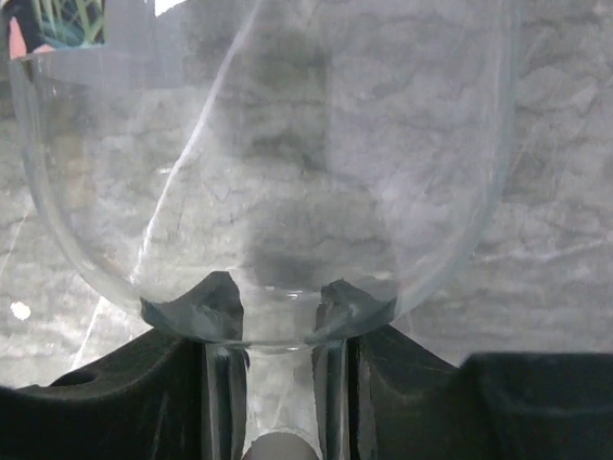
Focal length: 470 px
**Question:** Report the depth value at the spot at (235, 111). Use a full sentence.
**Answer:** From the lens, the spot at (235, 111) is about 5.8 in away.

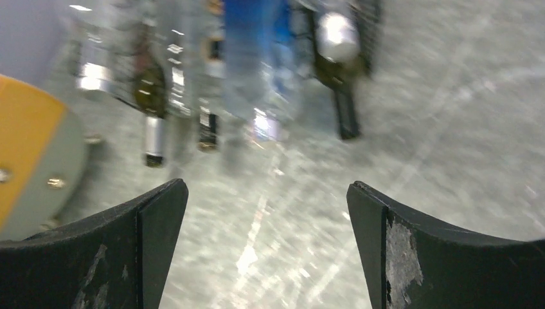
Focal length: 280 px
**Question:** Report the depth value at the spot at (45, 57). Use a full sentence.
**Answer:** From the lens, the spot at (45, 57) is about 21.9 in away.

